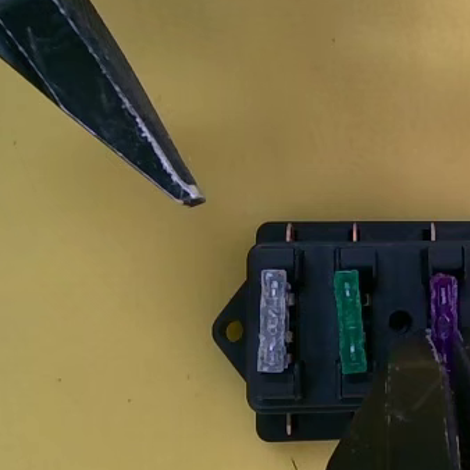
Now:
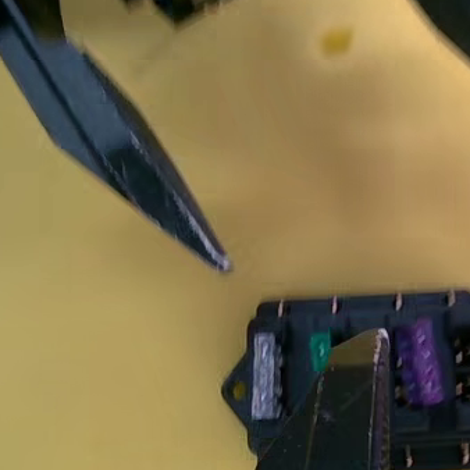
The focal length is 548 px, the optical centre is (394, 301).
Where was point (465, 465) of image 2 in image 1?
out of view
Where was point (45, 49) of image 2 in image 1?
out of view
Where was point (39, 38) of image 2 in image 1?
out of view
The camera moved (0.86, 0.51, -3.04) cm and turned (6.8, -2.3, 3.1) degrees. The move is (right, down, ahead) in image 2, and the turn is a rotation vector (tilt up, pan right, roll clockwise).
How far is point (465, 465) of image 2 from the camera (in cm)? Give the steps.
Match in image 1: out of view, so can't triangulate
Depth ≈ 15.2 cm
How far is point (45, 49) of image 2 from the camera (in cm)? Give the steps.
Match in image 1: out of view, so can't triangulate
Depth ≈ 11.1 cm
